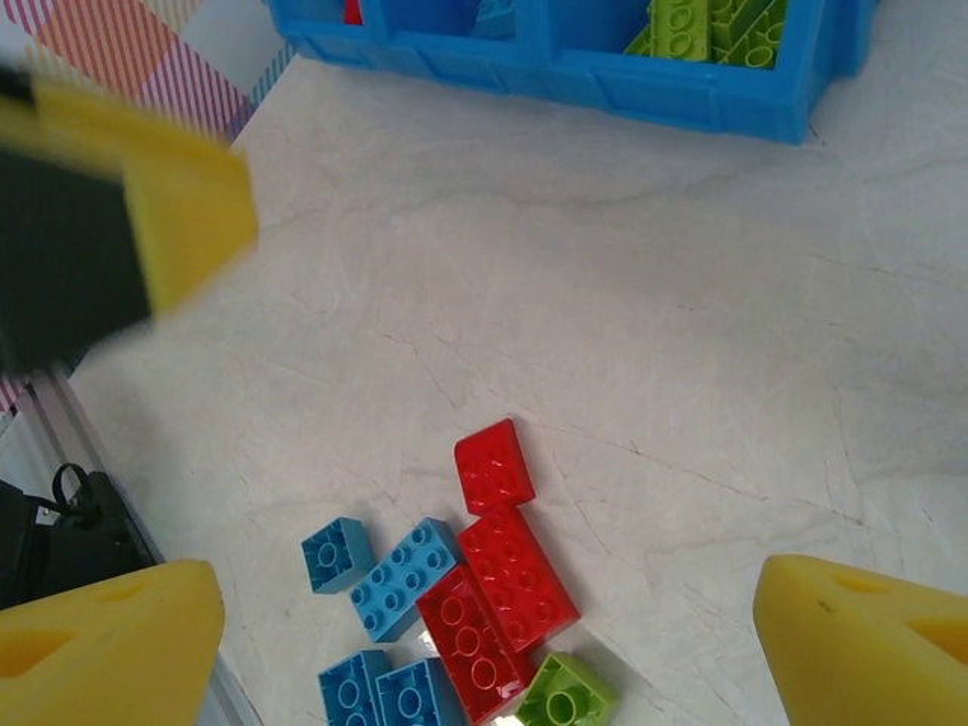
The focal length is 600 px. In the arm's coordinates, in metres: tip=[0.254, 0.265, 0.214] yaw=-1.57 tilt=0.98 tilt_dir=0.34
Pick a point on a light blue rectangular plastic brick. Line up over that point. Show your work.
Light blue rectangular plastic brick: pixel (384, 598)
Going straight down, the gripper lands at: (696, 624)
Offset right in the picture ≈ -0.151 m
Offset up in the picture ≈ 0.014 m
Picture right, in the arm's axes = (cos(yaw), sin(yaw)) = (cos(-1.57), sin(-1.57)) = (0.001, -1.000)
Picture up, in the arm's axes = (-sin(yaw), cos(yaw)) = (1.000, 0.001)
Move = offset right × picture right + offset up × picture up = -0.151 × (0.001, -1.000) + 0.014 × (1.000, 0.001) = (0.014, 0.151) m
Goal = tip + move = (0.254, 0.265) + (0.014, 0.151) = (0.268, 0.416) m
Distance to move = √(0.014² + 0.151²) = 0.152 m
Lined up to begin with (within 0.02 m)? 0.152 ≥ 0.02, so no
